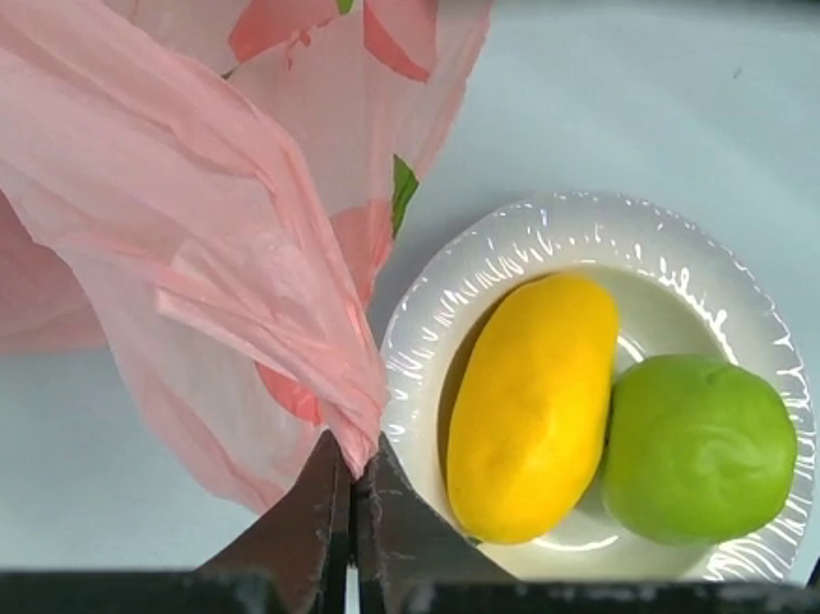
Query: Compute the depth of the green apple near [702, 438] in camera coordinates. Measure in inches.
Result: 10.4 in, roughly.
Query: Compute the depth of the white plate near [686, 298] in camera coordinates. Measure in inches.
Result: 13.0 in, roughly.
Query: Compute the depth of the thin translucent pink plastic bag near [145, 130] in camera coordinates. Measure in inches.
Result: 5.1 in, roughly.
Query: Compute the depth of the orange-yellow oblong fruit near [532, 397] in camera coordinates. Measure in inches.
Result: 10.5 in, roughly.
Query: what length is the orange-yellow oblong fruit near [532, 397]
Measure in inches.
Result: Looks like 4.3 in.
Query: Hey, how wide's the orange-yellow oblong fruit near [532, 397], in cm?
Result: roughly 5.7 cm
